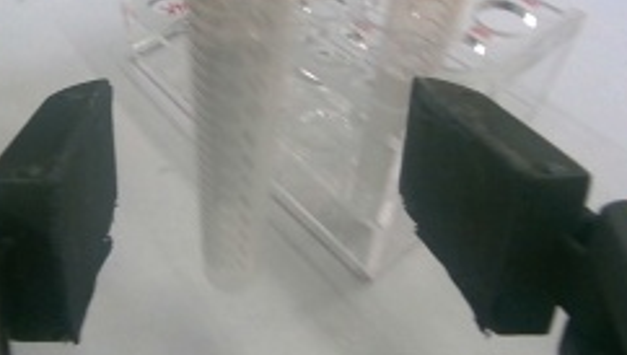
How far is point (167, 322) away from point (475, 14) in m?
0.139

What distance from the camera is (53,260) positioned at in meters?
0.069

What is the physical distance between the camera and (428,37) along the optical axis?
13.4 cm

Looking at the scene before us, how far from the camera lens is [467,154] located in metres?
0.091

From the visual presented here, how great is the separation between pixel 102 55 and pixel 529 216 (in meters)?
0.229

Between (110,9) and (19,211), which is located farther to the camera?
(110,9)

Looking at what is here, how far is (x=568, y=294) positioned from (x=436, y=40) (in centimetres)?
6.9

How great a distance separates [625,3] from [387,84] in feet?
0.718

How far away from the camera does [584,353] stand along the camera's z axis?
0.082 meters

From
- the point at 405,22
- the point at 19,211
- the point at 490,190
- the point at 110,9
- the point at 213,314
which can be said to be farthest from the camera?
the point at 110,9

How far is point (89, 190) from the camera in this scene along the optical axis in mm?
81

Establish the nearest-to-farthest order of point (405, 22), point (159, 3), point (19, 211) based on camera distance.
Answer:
point (19, 211)
point (405, 22)
point (159, 3)

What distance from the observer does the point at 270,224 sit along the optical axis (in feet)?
0.695

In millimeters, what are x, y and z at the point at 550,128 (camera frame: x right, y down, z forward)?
(97, -21, 251)

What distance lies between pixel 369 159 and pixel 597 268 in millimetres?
90

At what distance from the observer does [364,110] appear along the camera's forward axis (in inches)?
6.19

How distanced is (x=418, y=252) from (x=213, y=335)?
0.077 m

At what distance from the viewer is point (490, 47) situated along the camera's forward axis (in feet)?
0.557

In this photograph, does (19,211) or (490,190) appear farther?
(490,190)

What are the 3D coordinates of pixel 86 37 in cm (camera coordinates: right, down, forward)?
(-11.4, -7.1, 26.7)

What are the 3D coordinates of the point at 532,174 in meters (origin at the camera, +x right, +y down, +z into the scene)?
(0.029, -0.001, 0.082)

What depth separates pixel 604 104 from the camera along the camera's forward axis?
0.859ft

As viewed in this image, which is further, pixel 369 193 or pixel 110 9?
pixel 110 9
